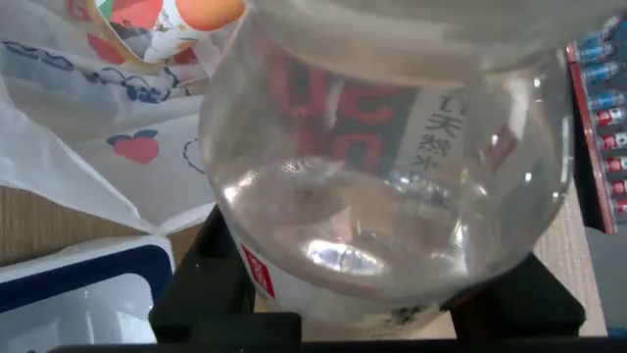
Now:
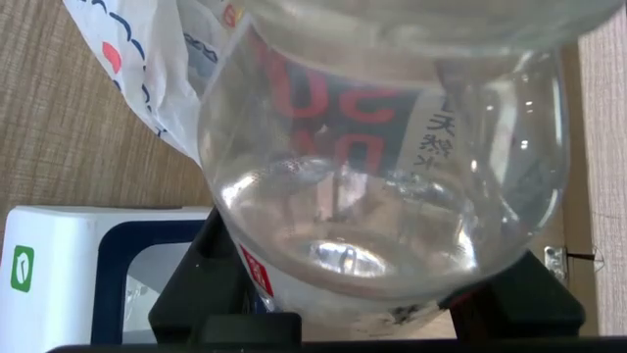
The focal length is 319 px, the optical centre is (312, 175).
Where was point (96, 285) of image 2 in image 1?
out of view
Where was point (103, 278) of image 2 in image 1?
out of view
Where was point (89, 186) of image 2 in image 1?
out of view
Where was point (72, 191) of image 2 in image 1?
out of view
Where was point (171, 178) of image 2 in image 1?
[49, 217]
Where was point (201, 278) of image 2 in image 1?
on the gripper
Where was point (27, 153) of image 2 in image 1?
out of view
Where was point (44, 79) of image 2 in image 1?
out of view
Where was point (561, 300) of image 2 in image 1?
on the gripper
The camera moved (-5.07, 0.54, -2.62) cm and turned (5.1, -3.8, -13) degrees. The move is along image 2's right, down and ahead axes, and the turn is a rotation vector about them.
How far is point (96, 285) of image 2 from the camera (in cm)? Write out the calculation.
Same point in image 1: out of view, so can't triangulate
Depth by eye ≈ 13.5 cm
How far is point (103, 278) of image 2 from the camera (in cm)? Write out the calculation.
Same point in image 1: out of view, so can't triangulate
Depth by eye ≈ 13.7 cm
